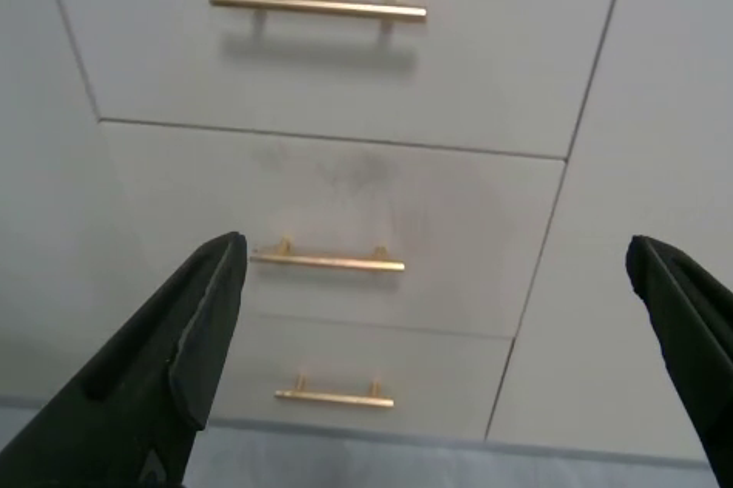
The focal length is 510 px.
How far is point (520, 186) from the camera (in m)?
0.46
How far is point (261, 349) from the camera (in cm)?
64.9
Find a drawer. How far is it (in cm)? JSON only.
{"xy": [469, 79], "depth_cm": 40.3}
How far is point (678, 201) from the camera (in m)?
0.47
